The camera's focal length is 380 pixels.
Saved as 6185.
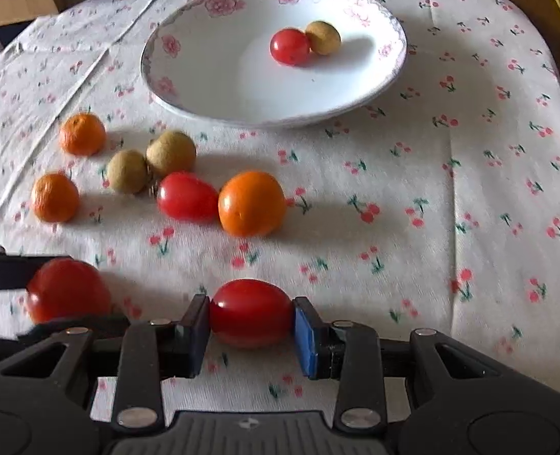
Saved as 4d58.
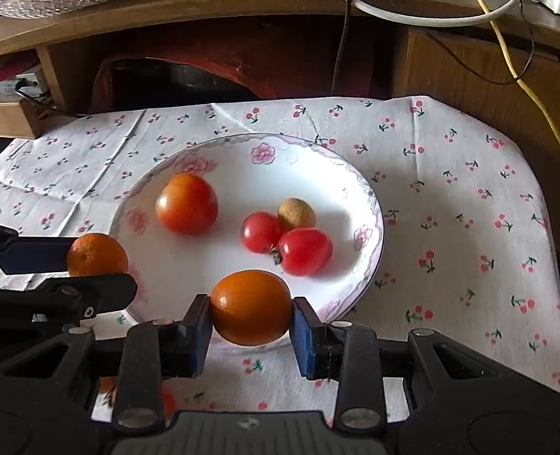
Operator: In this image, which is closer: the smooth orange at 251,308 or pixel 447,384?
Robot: pixel 447,384
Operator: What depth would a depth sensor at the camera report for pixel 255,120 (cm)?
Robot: ~36.0 centimetres
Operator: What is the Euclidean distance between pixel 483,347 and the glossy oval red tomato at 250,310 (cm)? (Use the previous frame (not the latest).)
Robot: ~11.5 centimetres
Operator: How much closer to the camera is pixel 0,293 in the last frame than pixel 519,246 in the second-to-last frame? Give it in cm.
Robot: 7.9 centimetres
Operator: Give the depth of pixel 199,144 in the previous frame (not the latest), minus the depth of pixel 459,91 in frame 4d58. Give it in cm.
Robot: -8.1 centimetres
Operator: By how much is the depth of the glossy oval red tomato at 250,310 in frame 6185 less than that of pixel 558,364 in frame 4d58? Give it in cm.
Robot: 5.2 centimetres
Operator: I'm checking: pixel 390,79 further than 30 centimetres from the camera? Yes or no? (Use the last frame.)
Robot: yes
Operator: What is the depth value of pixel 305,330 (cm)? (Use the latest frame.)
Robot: ~11.2 centimetres
